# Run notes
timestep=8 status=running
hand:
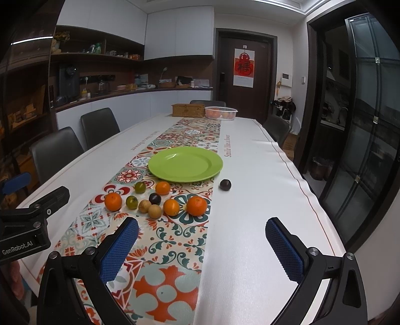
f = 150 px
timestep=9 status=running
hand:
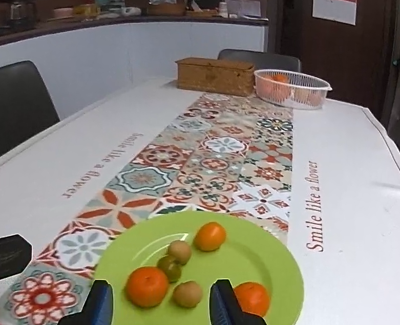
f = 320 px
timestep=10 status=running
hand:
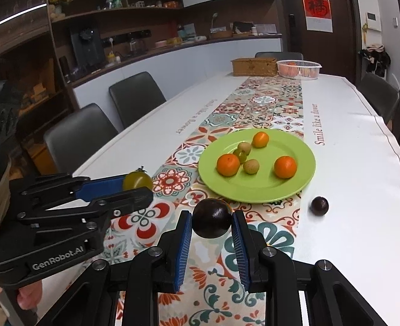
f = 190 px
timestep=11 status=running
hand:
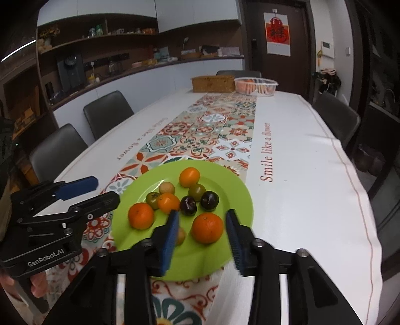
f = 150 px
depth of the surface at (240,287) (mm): 142
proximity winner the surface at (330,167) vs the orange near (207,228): orange near (207,228)
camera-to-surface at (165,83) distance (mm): 1583
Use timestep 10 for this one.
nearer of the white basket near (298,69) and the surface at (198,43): white basket near (298,69)
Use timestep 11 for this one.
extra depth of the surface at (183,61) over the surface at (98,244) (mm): 1371
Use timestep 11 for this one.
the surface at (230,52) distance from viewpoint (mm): 1495
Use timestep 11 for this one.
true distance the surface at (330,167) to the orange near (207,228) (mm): 319
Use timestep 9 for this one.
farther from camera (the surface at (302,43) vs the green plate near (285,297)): surface at (302,43)
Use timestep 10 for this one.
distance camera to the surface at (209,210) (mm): 119
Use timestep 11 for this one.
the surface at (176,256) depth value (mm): 174
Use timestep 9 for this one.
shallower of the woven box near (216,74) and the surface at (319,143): surface at (319,143)
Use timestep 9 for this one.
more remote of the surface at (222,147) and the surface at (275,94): surface at (275,94)
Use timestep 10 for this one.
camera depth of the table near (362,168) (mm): 272
